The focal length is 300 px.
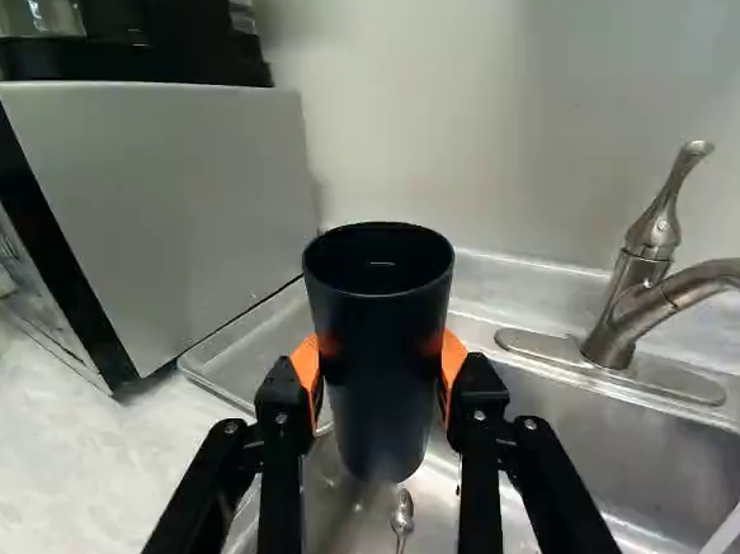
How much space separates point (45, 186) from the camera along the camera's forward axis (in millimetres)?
247

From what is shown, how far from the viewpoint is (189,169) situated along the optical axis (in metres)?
0.349

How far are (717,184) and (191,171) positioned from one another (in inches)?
24.25

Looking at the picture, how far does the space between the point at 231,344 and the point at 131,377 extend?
0.395 ft

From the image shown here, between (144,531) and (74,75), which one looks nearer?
(144,531)

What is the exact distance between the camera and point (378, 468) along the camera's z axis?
0.158 metres

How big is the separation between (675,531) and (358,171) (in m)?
0.692

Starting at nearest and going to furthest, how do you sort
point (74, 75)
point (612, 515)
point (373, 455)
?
point (373, 455) < point (74, 75) < point (612, 515)

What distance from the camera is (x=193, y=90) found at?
33.7cm

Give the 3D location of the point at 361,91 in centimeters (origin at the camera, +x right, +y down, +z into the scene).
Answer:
(-1.4, -29.8, 49.8)

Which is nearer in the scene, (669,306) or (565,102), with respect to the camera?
(669,306)

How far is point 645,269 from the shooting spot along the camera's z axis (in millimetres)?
307

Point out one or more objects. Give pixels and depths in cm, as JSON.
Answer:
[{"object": "pale countertop", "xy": [75, 479], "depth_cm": 27.7}, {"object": "small silver spoon", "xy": [400, 517], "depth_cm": 40.5}]

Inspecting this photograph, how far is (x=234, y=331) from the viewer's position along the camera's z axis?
1.446 ft

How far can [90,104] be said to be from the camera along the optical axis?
0.864 feet

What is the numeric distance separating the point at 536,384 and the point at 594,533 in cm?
34.9

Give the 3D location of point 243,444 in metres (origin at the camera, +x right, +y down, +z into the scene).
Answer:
(-0.049, 0.065, 0.116)

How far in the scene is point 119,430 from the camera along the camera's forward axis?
322mm
